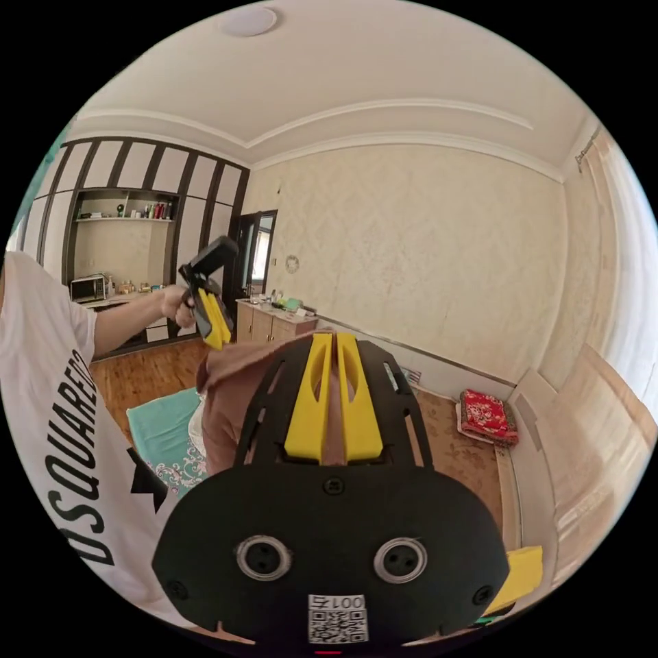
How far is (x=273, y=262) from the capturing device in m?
2.889

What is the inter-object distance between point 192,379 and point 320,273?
2264 mm

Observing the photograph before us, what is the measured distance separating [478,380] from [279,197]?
12.366 ft

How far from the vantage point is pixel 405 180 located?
167.9 cm

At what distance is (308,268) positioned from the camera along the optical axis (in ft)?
8.494

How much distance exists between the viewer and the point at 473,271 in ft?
5.146

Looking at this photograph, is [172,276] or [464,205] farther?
[172,276]

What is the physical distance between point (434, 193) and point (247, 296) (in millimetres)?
3094

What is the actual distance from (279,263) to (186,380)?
218.5 centimetres

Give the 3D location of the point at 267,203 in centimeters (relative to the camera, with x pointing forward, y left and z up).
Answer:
(272.7, 109.5, 227.4)

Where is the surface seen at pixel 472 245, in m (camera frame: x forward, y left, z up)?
(1.510, -1.417, 0.918)

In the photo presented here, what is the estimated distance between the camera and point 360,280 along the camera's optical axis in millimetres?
2238

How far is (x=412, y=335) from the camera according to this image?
6.734 ft

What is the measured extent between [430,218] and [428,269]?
556 millimetres

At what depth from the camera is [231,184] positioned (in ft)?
8.588

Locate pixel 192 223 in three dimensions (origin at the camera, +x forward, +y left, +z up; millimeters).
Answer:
(2434, 2377, 1934)

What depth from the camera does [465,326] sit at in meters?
1.720

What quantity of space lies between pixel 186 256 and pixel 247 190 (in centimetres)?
171.8

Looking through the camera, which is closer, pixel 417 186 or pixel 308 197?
pixel 417 186

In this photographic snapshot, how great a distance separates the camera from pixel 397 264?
1.977 metres
